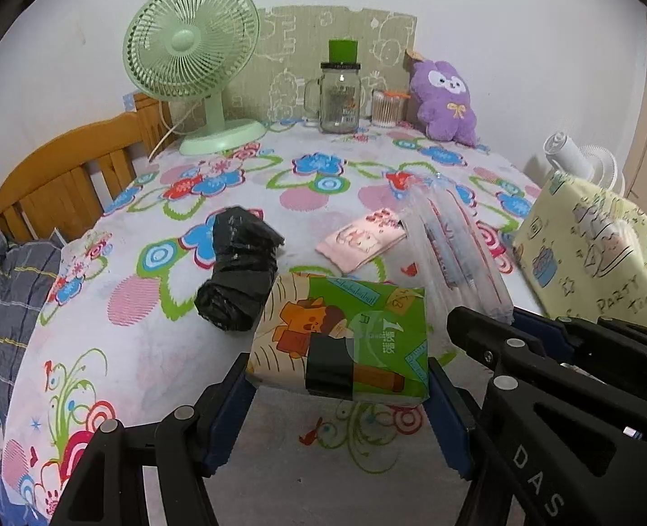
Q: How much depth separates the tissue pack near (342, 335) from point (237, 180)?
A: By about 0.229 metres.
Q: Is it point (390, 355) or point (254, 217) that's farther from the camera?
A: Point (254, 217) sits farther back.
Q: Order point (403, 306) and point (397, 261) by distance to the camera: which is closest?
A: Point (403, 306) is nearer.
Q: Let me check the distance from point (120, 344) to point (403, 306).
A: Somewhere around 0.197 metres.
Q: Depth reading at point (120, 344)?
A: 0.161 metres or so.
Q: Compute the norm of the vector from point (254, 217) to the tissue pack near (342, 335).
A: The distance is about 0.124 metres.
